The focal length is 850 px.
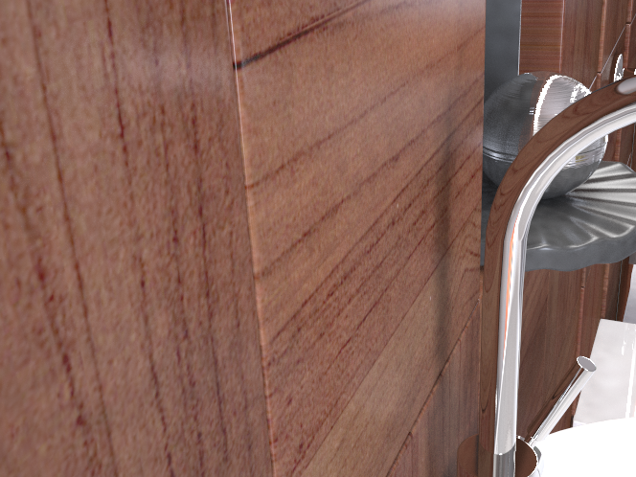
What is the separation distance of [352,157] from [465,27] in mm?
180

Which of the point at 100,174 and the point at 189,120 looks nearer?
the point at 100,174

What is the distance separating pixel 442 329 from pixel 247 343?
0.26 meters

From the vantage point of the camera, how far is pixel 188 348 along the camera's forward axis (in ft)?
0.79

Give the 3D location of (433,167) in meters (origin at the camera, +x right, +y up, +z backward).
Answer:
(0.06, 0.04, -0.46)

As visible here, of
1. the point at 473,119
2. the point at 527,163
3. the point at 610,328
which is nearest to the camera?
the point at 527,163

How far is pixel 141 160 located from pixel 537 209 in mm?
528

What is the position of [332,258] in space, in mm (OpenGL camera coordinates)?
(6, -8, -338)

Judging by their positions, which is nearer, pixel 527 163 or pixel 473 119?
pixel 527 163

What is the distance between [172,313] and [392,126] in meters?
0.18

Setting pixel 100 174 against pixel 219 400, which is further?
pixel 219 400

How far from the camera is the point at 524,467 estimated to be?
1.49ft

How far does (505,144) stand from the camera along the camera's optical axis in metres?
0.66

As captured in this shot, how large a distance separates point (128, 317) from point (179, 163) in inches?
1.7

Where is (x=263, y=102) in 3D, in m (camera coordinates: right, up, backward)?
(-0.02, 0.04, -0.27)

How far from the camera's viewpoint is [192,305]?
0.79 feet

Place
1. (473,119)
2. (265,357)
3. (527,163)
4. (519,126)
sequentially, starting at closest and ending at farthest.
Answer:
1. (265,357)
2. (527,163)
3. (473,119)
4. (519,126)

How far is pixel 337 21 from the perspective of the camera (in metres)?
0.31

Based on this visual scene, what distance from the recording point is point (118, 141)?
20 centimetres

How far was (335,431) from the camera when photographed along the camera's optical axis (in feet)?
1.20

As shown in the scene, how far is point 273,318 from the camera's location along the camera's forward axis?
29 cm

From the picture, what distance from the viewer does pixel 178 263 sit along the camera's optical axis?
23cm

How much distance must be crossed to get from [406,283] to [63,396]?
0.87ft
